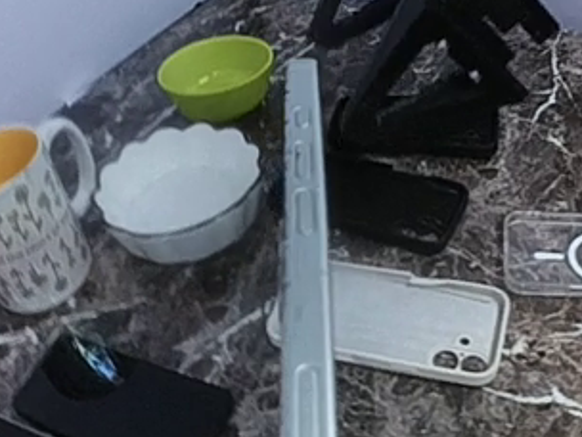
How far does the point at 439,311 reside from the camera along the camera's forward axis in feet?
1.389

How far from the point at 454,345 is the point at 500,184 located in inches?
6.52

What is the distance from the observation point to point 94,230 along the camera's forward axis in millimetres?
536

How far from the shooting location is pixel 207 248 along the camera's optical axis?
48.4 cm

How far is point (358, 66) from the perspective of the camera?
67.6cm

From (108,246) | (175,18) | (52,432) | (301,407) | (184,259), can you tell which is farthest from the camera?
(175,18)

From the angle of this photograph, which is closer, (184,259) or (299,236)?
(299,236)

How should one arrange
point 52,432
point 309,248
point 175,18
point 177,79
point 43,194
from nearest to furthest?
point 309,248, point 52,432, point 43,194, point 177,79, point 175,18

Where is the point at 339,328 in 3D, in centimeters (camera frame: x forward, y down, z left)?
(42.4, 7.2, -3.2)

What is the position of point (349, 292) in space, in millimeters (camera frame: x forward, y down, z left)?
(445, 50, -40)

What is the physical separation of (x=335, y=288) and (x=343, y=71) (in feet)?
0.982

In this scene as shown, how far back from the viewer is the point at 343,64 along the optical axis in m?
0.683

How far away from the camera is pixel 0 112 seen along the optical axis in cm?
67.1

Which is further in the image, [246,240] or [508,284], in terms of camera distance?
[246,240]

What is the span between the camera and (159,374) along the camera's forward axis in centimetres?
41.0

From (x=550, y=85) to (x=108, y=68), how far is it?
1.734ft

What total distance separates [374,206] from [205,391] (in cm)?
19.6

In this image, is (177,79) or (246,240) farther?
(177,79)

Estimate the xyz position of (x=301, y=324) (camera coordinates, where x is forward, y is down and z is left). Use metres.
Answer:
(0.096, 0.016, -0.002)

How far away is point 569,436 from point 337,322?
0.166 meters

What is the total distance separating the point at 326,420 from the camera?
0.083 metres

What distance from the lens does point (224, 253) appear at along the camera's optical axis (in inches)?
19.50

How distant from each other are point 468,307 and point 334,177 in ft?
0.552
